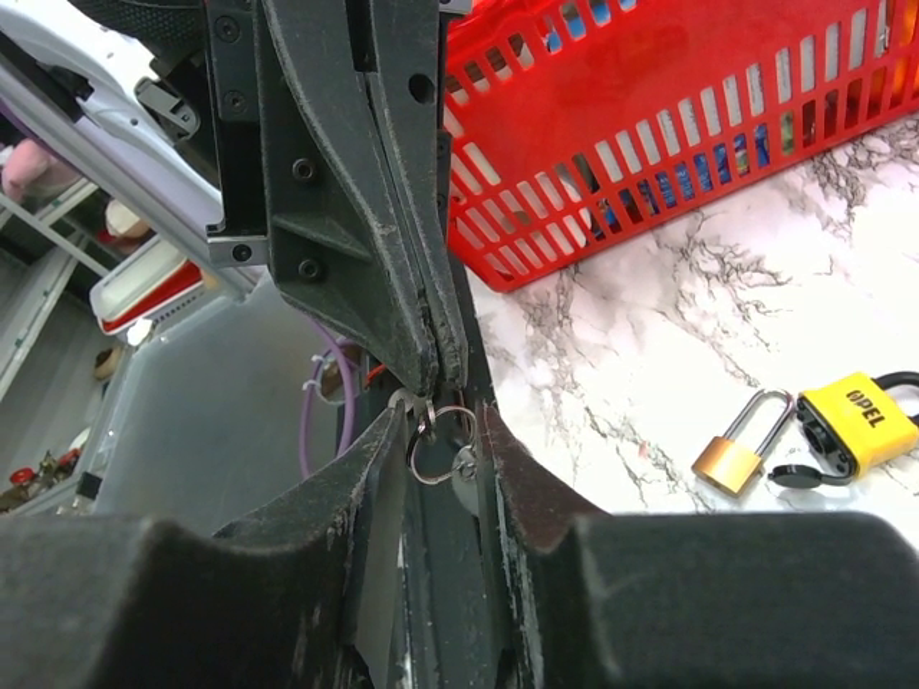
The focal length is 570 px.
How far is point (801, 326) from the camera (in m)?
0.360
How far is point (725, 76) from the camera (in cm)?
36.5
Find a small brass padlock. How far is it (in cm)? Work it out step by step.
Location: (725, 465)
Endpoints: (730, 425), (768, 452)
Apparent size = sqrt((768 - 730)^2 + (452 - 425)^2) = 47 px
True size ≈ 2.6 cm
Distance from the camera = focal length * true size / apparent size = 570 * 2.6 / 47 = 31.5 cm
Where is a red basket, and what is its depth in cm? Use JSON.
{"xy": [600, 118], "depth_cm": 38.1}
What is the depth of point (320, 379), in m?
0.591
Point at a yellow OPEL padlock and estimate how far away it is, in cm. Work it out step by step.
Location: (856, 429)
Endpoints: (842, 380), (845, 484)
Apparent size = sqrt((845 - 842)^2 + (484 - 380)^2) = 104 px
True size ≈ 5.6 cm
Distance from the camera = focal length * true size / apparent size = 570 * 5.6 / 104 = 30.7 cm
